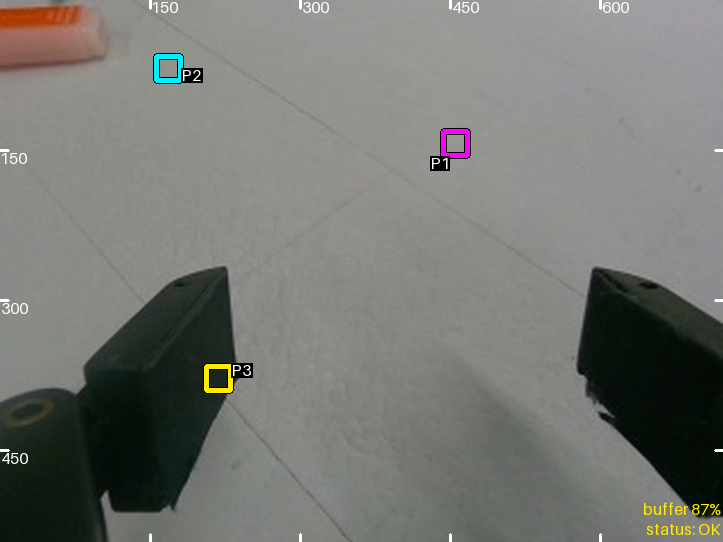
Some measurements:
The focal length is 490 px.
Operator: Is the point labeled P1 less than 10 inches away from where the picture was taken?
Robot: yes
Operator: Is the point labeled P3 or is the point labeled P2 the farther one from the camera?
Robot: point labeled P2
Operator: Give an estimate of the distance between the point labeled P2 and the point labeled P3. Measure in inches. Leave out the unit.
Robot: 6.9
